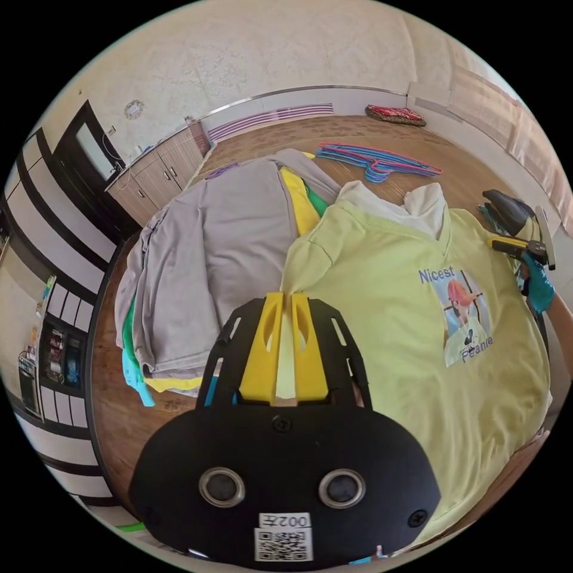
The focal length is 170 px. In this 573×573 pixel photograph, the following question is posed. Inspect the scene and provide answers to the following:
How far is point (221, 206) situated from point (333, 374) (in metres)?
0.421

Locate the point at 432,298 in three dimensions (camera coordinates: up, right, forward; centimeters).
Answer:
(-1.1, 21.5, 20.0)

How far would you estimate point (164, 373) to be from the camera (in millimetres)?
240

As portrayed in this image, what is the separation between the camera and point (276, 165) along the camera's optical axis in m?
0.313

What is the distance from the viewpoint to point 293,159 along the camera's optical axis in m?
0.327

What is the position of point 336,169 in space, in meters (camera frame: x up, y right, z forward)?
(0.396, 0.153, 0.452)

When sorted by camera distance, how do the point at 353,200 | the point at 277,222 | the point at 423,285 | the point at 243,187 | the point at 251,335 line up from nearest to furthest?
the point at 251,335, the point at 423,285, the point at 353,200, the point at 277,222, the point at 243,187

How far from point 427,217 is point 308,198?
251mm

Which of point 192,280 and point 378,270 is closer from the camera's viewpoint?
point 378,270

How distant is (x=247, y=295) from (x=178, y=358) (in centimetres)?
16.5

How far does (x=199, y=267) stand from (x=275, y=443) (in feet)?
0.948

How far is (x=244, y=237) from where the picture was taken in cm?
29.7

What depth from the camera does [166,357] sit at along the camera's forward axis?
0.787ft

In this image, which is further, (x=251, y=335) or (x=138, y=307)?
(x=138, y=307)

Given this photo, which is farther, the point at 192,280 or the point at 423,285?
the point at 192,280

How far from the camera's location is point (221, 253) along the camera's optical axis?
0.941 ft

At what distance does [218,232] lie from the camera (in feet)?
1.026

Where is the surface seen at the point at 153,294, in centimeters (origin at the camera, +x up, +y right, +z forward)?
(-0.7, -28.9, 28.7)

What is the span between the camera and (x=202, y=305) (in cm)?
23.8

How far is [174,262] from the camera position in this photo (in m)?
0.314

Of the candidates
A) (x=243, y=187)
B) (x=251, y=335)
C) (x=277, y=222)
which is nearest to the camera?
(x=251, y=335)

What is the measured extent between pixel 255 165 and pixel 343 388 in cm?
49.0

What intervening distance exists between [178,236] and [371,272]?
1.428 ft
